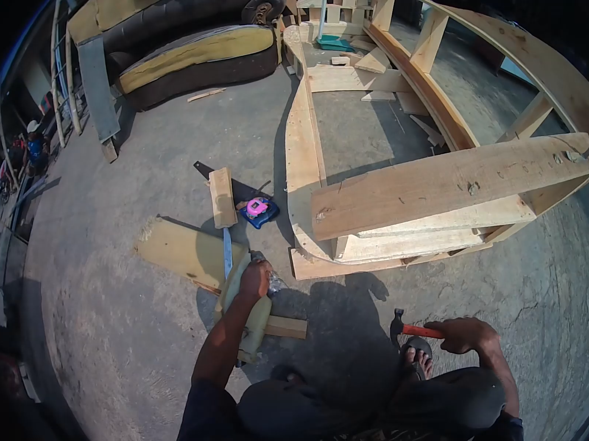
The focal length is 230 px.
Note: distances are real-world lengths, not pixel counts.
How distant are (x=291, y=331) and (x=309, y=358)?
0.104 metres

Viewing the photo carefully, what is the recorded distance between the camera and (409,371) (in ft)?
1.613

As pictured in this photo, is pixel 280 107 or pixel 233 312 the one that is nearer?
pixel 233 312

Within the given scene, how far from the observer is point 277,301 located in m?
0.662

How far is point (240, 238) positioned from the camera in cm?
74.1

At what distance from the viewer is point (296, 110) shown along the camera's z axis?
2.560 feet

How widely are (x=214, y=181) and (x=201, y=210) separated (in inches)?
4.68

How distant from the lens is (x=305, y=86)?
2.758ft

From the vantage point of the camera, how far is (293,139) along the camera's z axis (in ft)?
2.367

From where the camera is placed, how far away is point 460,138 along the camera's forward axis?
2.096ft

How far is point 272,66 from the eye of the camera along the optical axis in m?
1.118

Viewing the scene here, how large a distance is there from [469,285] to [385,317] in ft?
1.159

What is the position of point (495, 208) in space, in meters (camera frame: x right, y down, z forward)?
(0.464, -0.032, 0.369)

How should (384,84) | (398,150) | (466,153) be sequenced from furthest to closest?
(384,84) > (398,150) > (466,153)

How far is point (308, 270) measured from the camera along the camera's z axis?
66.8 cm

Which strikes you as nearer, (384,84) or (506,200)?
(506,200)

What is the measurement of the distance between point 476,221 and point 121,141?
181.0 centimetres

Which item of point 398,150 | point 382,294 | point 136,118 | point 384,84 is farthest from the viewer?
point 136,118

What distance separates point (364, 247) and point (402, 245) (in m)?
0.100

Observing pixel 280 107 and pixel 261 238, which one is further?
pixel 280 107

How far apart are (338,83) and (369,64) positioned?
0.628 feet

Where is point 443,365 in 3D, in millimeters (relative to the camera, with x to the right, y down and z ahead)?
(485, 484, 512)

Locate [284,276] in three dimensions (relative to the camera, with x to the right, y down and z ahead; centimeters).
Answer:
(-3.2, 17.6, 70.1)
